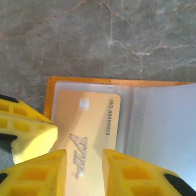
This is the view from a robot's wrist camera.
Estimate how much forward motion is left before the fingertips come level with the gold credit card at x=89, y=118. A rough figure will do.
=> 3 centimetres.
